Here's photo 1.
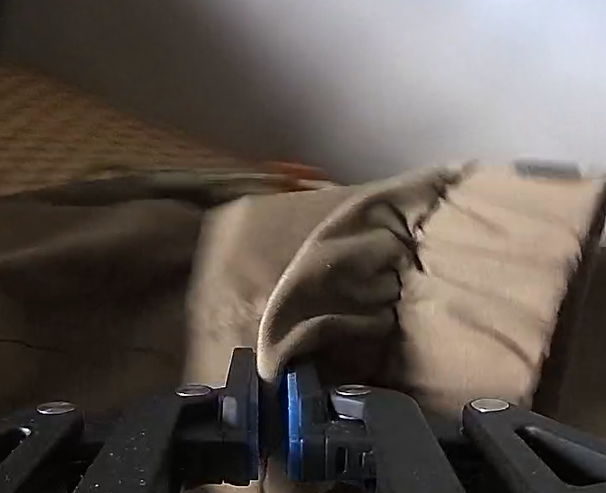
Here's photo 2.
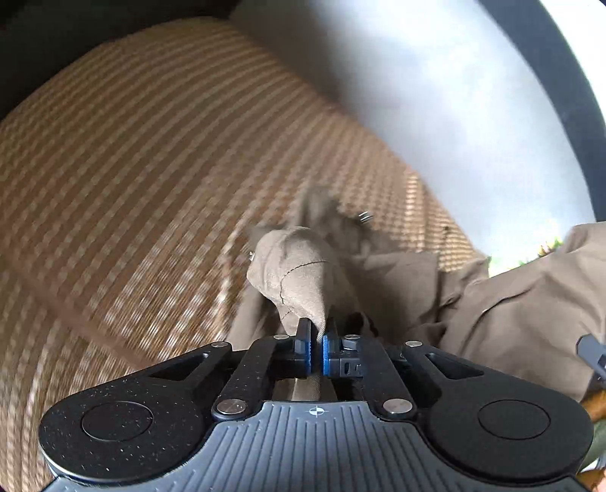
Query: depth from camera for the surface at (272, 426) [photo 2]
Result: 5.3 centimetres
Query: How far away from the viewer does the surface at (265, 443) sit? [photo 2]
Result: 4.8 centimetres
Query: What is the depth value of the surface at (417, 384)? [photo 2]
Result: 7.3 centimetres
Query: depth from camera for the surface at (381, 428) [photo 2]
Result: 5.2 centimetres
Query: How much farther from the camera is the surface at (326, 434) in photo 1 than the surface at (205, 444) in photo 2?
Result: 5.5 centimetres
